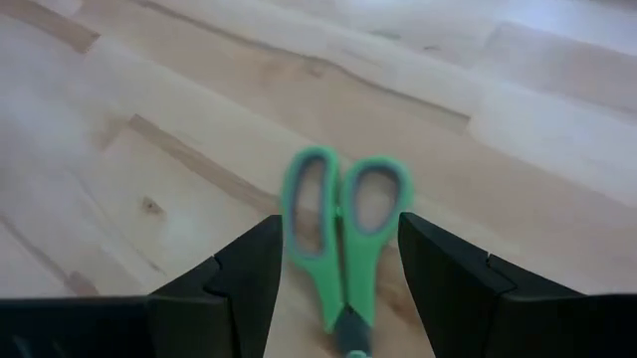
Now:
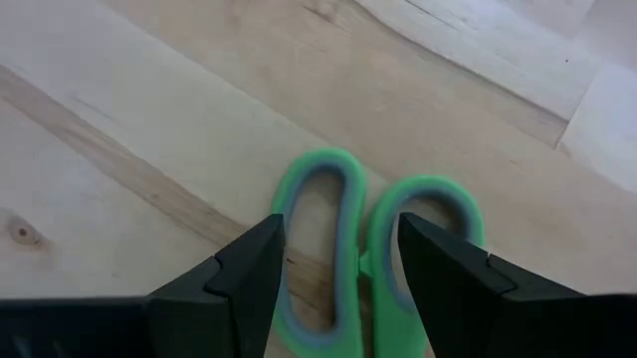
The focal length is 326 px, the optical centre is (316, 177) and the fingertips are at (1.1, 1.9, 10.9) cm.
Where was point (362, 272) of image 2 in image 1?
[338, 215]
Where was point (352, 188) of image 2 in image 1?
[329, 166]
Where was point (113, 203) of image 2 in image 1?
[197, 187]
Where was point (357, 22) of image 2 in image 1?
[337, 76]
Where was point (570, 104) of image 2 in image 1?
[471, 108]
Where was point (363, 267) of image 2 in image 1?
[338, 212]
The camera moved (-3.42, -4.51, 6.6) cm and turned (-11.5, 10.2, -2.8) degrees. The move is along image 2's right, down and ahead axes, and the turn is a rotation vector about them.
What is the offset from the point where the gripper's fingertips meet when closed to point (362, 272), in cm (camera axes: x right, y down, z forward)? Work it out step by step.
Match in image 1: (338, 215)
Lens distortion: small
With the camera's turn undone = (338, 215) rotated by (11.5, -10.2, 2.8) degrees = (279, 149)
Parallax in y = 149 - 272 = -123 px
Pixels from centre = 149 - 177 = -28 px
Depth = (focal length * move down - pixels from centre * move ahead) / parallax = (326 * (-4.51) - (-28) * 6.6) / (-123) = (-1470.26 - (-184.8)) / (-123) = -1285.46 / (-123) = 10.5 cm
Right of the camera = (x - centre x) * depth / focal length = (362 - 316) * 10.5 / 326 = 1.5 cm
Down from the camera = (y - centre y) * depth / focal length = (272 - 177) * 10.5 / 326 = 3.1 cm
Offset = (right, down, depth) - fingertips = (1.5, 3.1, 10.5) - (1.1, 1.9, 10.9) = (0.4, 1.2, -0.4) cm
Would the fingertips close on that exact spot? yes
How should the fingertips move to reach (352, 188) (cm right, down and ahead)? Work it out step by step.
Match in image 1: (329, 166)
Lens distortion: small
With the camera's turn undone = (329, 166) rotated by (11.5, -10.2, 2.8) degrees = (272, 98)
Parallax in y = 98 - 188 = -90 px
Pixels from centre = 98 - 177 = -79 px
Depth = (focal length * move down - pixels from centre * move ahead) / parallax = (326 * (-4.51) - (-79) * 6.6) / (-90) = (-1470.26 - (-521.4)) / (-90) = -948.86 / (-90) = 10.5 cm
Right of the camera = (x - centre x) * depth / focal length = (352 - 316) * 10.5 / 326 = 1.2 cm
Down from the camera = (y - centre y) * depth / focal length = (188 - 177) * 10.5 / 326 = 0.4 cm
Offset = (right, down, depth) - fingertips = (1.2, 0.4, 10.5) - (1.1, 1.9, 10.9) = (0.1, -1.5, -0.4) cm
Would the fingertips close on that exact spot? maybe
